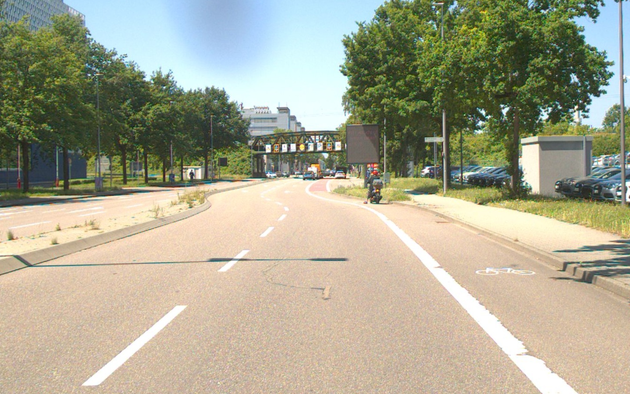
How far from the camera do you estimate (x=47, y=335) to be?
7247 millimetres

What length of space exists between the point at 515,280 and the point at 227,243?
7.12m

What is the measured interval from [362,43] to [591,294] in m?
39.7

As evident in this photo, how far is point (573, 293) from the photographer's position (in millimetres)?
9570

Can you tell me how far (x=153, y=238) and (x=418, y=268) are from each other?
7.69 metres

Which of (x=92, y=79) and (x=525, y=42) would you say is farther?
(x=92, y=79)

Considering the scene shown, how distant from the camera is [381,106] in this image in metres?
47.0

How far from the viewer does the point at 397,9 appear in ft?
163

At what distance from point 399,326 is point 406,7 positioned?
46.7m

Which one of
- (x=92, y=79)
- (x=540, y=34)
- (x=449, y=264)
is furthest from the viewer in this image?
(x=92, y=79)

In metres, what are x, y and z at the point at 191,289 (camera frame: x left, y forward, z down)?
(1.56, 9.81, 1.12)

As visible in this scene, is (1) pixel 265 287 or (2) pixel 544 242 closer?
(1) pixel 265 287

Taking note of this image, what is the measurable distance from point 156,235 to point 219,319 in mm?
10800

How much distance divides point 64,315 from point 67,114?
185 feet

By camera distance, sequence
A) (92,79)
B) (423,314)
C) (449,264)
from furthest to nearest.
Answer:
(92,79), (449,264), (423,314)

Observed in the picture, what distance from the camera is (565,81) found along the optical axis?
2799 cm

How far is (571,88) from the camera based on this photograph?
1089 inches

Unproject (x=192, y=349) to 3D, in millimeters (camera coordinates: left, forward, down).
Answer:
(1063, 6739, 1264)

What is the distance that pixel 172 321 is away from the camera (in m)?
7.86

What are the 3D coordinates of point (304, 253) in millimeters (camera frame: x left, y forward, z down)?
(190, 14224, 1005)

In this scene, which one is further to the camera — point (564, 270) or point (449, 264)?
point (449, 264)

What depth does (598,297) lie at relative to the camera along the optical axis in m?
9.10

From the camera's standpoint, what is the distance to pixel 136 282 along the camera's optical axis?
34.9 ft
